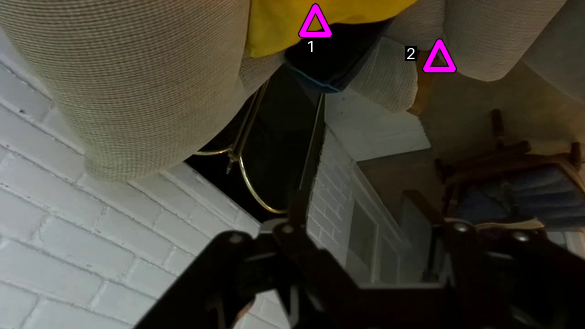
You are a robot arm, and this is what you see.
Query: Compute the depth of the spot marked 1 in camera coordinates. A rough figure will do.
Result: 51 cm.
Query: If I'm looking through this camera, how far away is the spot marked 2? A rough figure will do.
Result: 87 cm.
